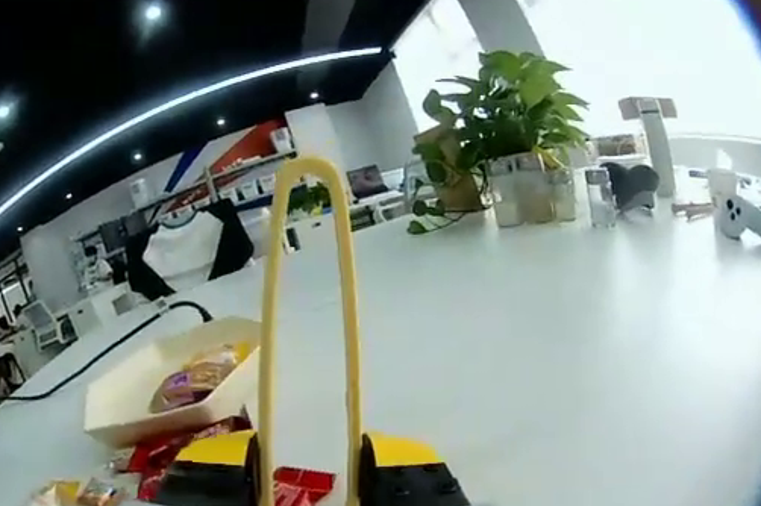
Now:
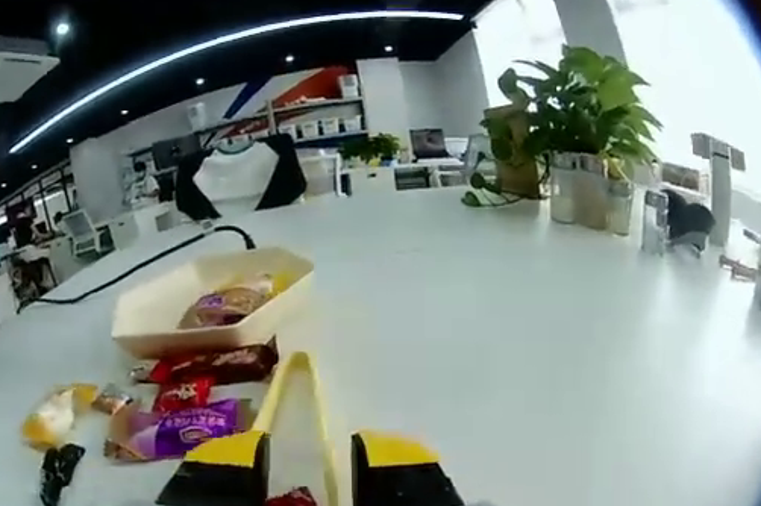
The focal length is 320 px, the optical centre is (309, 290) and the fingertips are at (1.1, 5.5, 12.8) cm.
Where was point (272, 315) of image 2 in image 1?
[238, 385]
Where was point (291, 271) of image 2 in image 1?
[251, 338]
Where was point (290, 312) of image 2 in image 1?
[255, 379]
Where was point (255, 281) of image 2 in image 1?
[217, 353]
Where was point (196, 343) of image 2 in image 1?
[169, 425]
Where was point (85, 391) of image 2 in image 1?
[68, 488]
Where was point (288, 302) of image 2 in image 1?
[252, 369]
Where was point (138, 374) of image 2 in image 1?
[118, 465]
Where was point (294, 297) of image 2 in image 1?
[258, 363]
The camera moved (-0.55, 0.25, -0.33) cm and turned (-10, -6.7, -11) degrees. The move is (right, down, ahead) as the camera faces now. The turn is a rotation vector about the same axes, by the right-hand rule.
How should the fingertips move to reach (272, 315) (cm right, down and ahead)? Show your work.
Same point in image 1: (238, 385)
Lens distortion: small
With the camera's turn undone = (238, 385) rotated by (10, 6.7, 11) degrees = (267, 315)
Shift in x = 267 - 272 = -5 px, too small to triangulate
Depth ≈ 24.1 cm
Right of the camera = (x - centre x) * depth / focal length = (272 - 309) * 24.1 / 320 = -2.8 cm
Down from the camera = (y - centre y) * depth / focal length = (315 - 290) * 24.1 / 320 = 1.9 cm
Offset = (right, down, depth) - fingertips = (-2.8, 1.9, 24.1) - (1.1, 5.5, 12.8) = (-3.9, -3.6, 11.3) cm
Would closing now pinch that exact spot? no
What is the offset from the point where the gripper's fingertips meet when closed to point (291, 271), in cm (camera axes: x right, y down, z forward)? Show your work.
Same point in image 1: (251, 338)
Lens distortion: small
With the camera's turn undone = (251, 338) rotated by (10, 6.7, 11) degrees = (287, 274)
Shift in x = 287 - 291 = -4 px, too small to triangulate
Depth ≈ 32.2 cm
Right of the camera = (x - centre x) * depth / focal length = (291 - 309) * 32.2 / 320 = -1.8 cm
Down from the camera = (y - centre y) * depth / focal length = (271 - 290) * 32.2 / 320 = -1.9 cm
Offset = (right, down, depth) - fingertips = (-1.8, -1.9, 32.2) - (1.1, 5.5, 12.8) = (-2.9, -7.4, 19.4) cm
Would closing now pinch that exact spot? no
